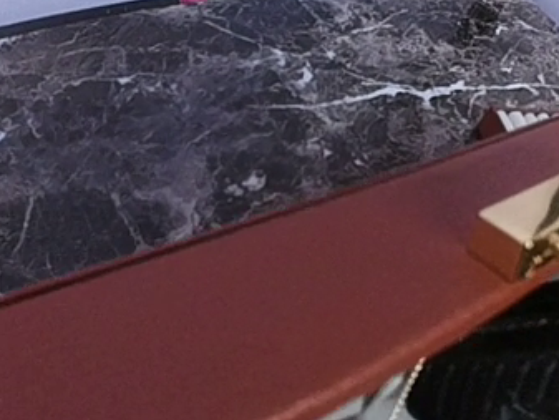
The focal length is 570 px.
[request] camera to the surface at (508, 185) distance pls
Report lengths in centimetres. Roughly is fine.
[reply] 9 centimetres
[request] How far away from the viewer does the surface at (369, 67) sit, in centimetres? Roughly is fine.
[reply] 43 centimetres
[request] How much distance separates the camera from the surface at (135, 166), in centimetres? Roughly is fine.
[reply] 32 centimetres
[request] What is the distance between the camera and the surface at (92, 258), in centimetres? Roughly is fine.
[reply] 28 centimetres
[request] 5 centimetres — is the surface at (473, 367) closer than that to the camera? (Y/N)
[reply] N
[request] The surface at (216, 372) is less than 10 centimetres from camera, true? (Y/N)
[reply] Y
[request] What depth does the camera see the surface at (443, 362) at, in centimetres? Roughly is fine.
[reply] 8 centimetres
